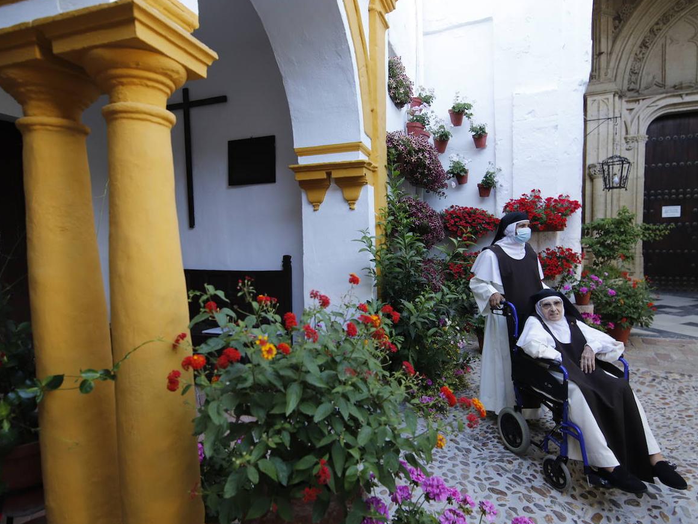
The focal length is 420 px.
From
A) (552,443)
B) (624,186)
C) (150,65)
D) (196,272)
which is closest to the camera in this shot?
(150,65)

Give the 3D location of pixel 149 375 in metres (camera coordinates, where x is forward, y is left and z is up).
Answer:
(1.37, 0.65, -0.37)

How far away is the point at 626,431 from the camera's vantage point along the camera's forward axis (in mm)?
2364

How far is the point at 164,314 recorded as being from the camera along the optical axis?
1407 millimetres

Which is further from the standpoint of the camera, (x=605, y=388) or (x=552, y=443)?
(x=552, y=443)

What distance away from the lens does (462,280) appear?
4.54 m

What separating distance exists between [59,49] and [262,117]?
10.5 ft

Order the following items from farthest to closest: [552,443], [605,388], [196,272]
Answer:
[196,272]
[552,443]
[605,388]

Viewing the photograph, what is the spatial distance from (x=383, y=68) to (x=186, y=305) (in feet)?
11.6

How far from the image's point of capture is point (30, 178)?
1443mm

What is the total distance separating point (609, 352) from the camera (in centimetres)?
267

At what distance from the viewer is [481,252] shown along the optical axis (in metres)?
3.32

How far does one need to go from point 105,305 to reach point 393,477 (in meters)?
1.23

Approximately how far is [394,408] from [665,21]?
9819 mm

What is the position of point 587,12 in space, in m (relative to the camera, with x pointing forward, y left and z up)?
(5.45, -3.03, 3.17)

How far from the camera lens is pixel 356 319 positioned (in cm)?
163

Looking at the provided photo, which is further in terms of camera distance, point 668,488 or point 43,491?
point 668,488

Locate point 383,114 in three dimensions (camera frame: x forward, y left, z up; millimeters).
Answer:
(4230, -346, 1470)

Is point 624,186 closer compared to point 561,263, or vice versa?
point 561,263

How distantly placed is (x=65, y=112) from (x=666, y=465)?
3.20m

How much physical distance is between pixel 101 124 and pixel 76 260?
396cm

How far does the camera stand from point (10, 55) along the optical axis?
1.38 meters

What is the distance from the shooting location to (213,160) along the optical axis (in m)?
4.61
